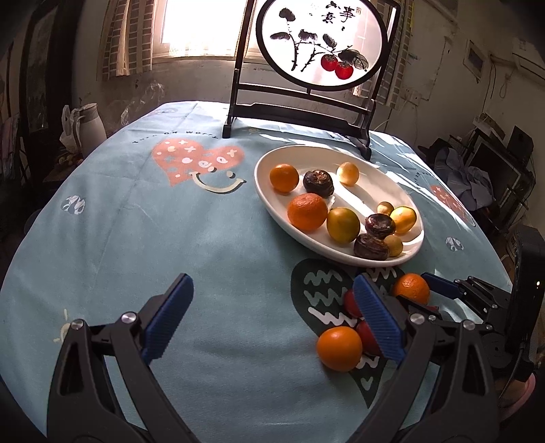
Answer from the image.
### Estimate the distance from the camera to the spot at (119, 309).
about 133 millimeters

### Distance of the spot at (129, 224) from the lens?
about 195 millimeters

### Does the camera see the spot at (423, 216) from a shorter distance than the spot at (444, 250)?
nope

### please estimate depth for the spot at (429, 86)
about 864 millimeters

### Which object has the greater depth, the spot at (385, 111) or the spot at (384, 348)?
the spot at (385, 111)

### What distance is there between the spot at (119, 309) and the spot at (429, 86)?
about 1643 millimeters

